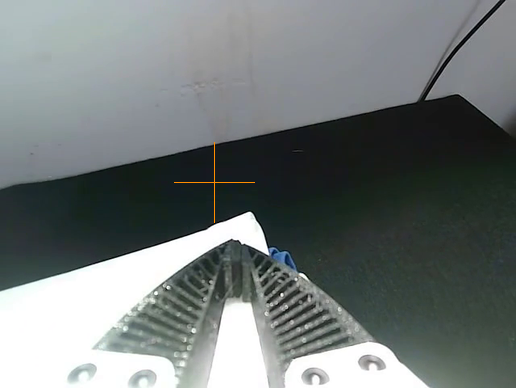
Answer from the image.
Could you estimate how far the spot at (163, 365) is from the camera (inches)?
2.9 in
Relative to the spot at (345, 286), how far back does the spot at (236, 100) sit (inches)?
2.2 in
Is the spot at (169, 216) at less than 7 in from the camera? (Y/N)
N
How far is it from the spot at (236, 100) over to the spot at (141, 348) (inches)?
8.8 in
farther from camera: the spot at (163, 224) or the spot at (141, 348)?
the spot at (163, 224)
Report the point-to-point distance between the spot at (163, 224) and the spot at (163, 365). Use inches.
6.9 in
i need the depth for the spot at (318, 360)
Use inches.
3.0 in
